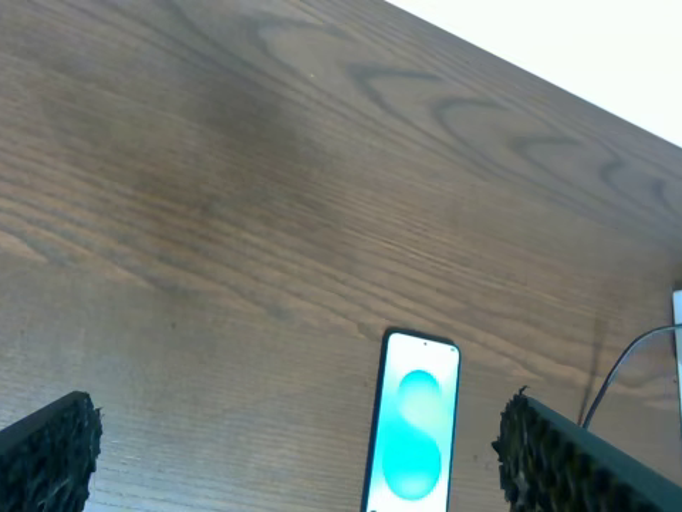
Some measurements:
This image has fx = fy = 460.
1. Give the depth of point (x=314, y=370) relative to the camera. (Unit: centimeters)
Roughly 37.0 cm.
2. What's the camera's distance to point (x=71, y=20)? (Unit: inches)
Roughly 13.6 in.
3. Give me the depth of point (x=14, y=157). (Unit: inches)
Roughly 12.1 in.
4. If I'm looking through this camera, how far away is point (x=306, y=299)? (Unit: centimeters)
Roughly 38.0 cm.
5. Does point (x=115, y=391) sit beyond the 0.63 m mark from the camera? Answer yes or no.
No.
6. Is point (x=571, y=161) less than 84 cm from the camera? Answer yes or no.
Yes.
